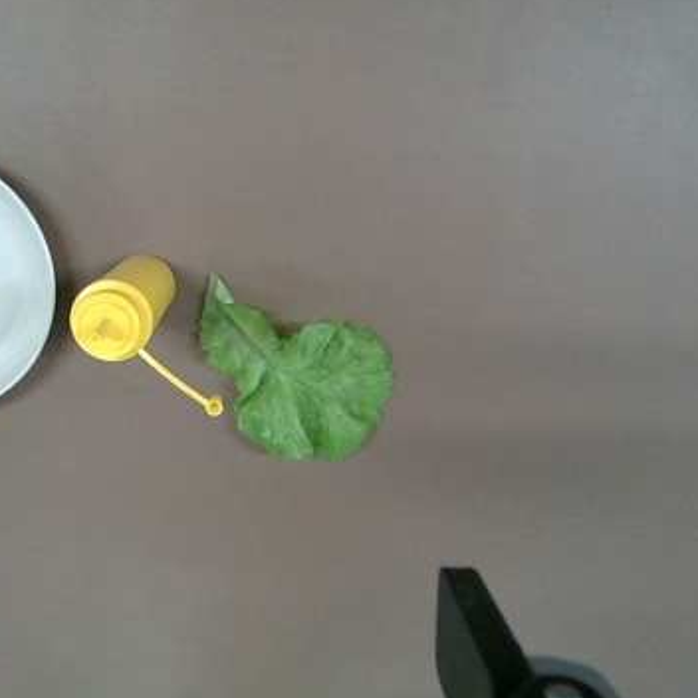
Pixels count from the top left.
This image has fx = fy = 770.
Which side edge of the image is the yellow squeeze bottle at (117, 312) not nearer to than the green lettuce leaf, right or left?
Right.
If the image were rotated by four quarter turns, would the yellow squeeze bottle at (117, 312) sit on the right or left?
Left.
